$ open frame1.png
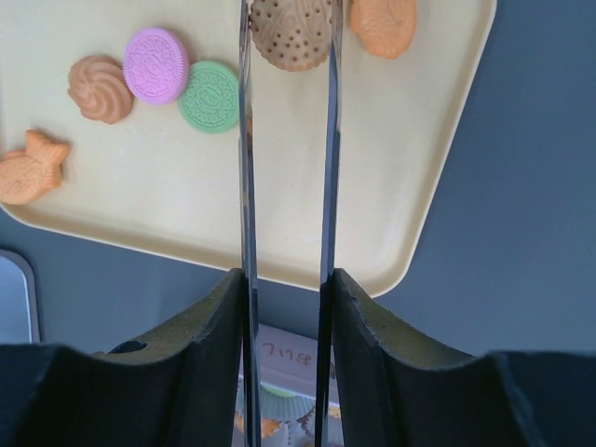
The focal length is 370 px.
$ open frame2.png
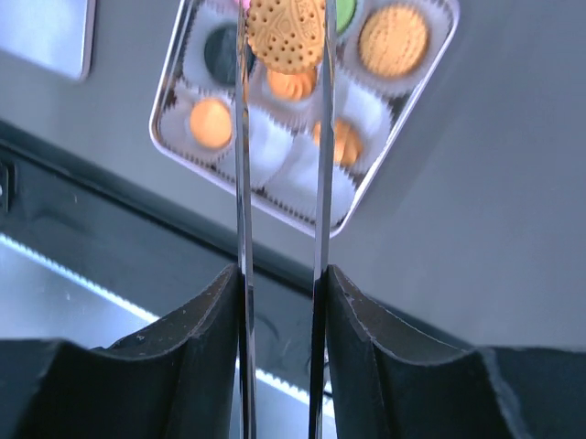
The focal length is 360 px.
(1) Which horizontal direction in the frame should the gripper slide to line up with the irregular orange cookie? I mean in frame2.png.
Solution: right
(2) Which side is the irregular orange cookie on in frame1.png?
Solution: left
